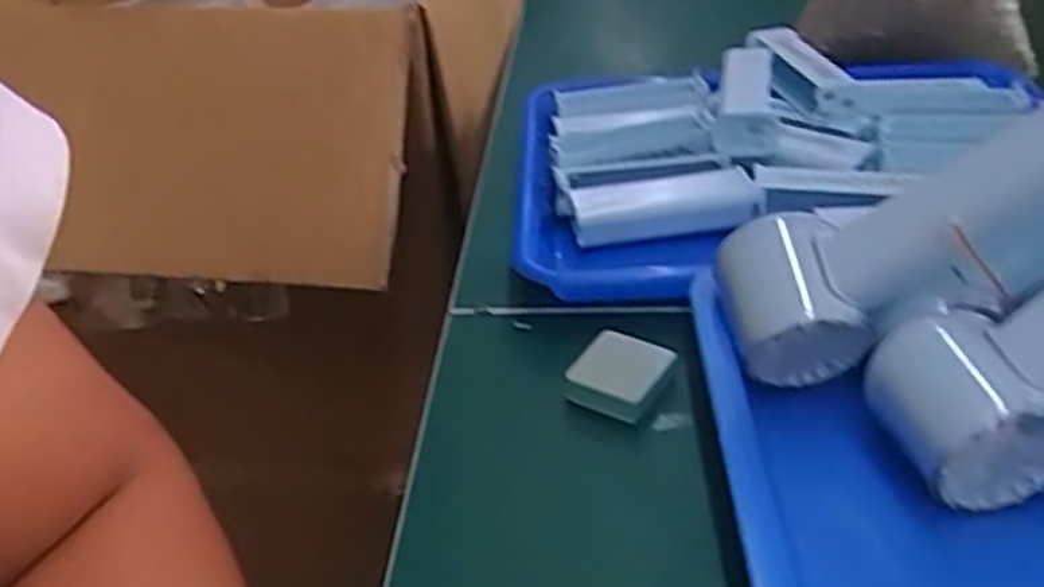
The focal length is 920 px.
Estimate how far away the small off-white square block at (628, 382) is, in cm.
42.4
